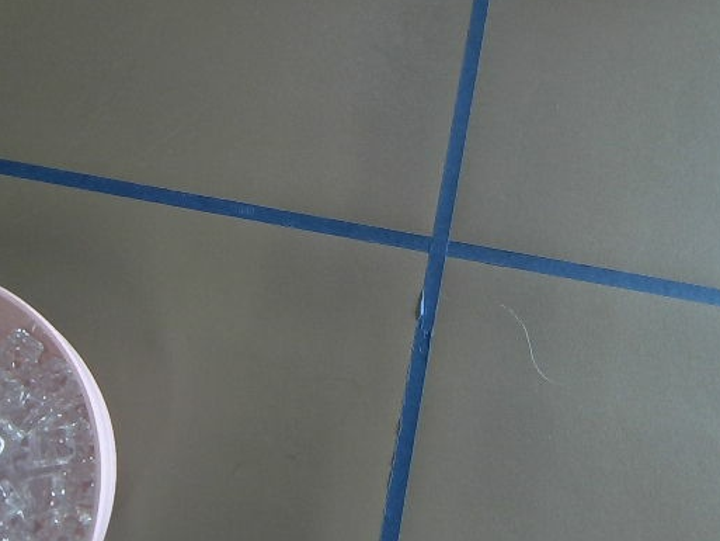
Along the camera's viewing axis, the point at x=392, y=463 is 14.7 in out.
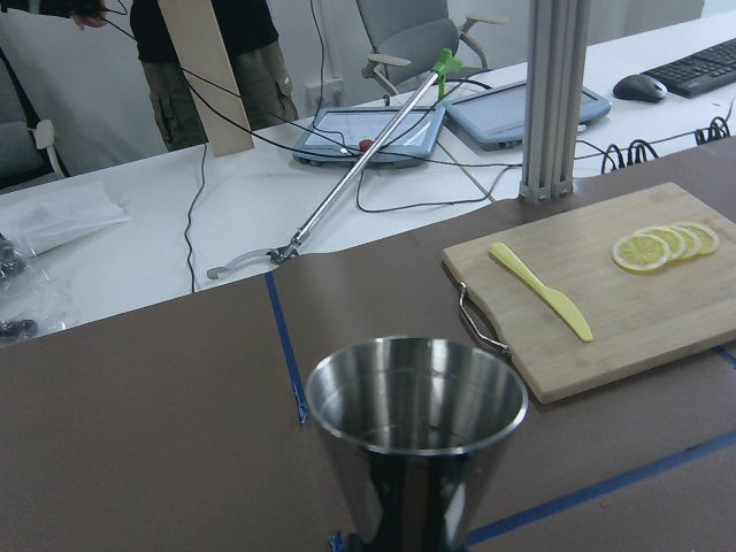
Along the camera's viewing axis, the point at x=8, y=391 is 23.4 in out.
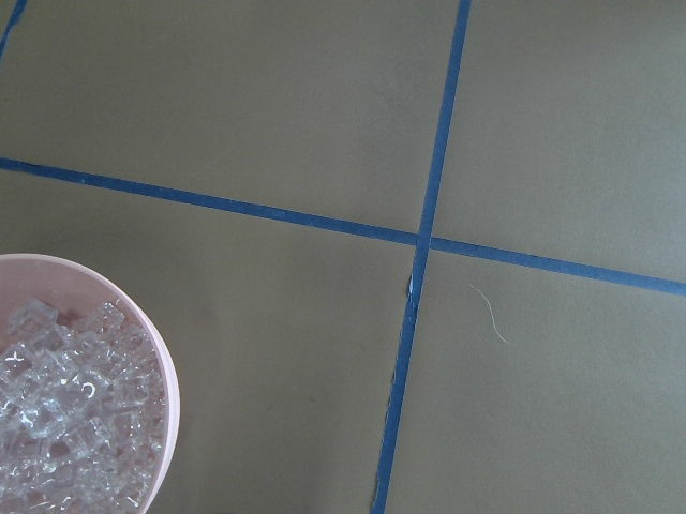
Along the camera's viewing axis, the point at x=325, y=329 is 15.3 in out.
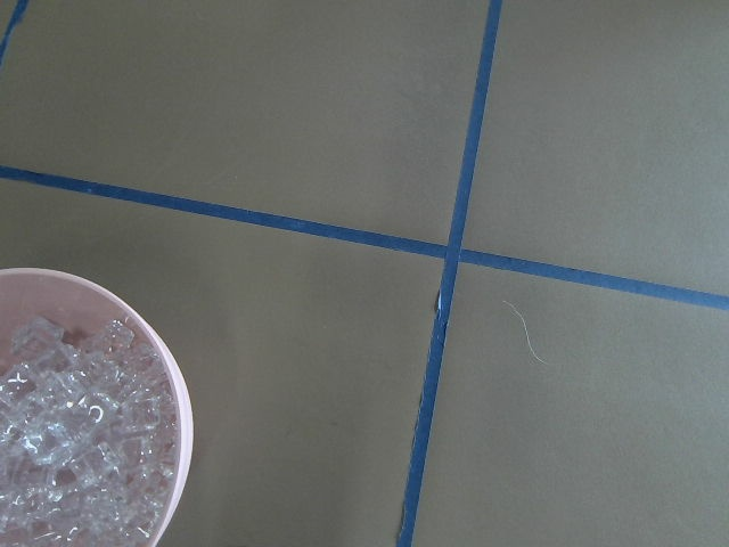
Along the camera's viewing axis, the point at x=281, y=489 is 14.5 in out.
